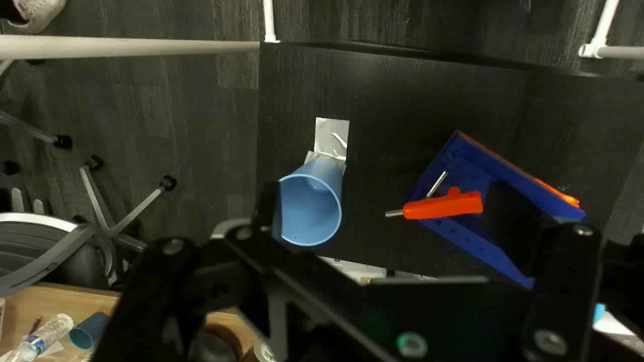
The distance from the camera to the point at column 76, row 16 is 71.9 in.
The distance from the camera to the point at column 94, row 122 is 80.4 in.
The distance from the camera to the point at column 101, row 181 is 85.8 in.
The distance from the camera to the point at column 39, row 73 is 78.6 in.
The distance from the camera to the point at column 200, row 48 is 37.5 in.
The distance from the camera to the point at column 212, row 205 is 81.6 in.
